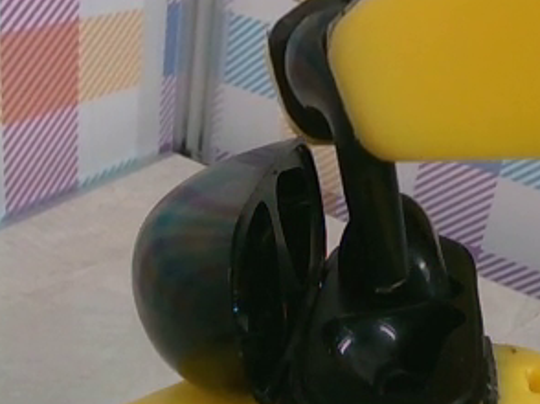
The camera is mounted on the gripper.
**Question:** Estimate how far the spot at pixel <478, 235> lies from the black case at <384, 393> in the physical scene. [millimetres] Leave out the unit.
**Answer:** 727

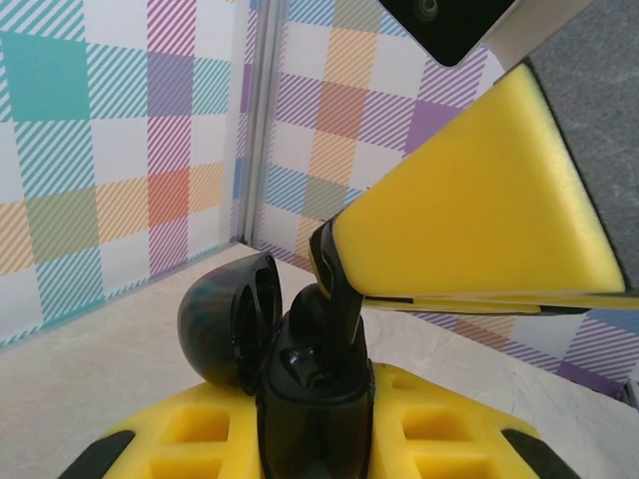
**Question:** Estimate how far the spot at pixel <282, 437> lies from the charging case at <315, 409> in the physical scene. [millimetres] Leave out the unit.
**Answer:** 8

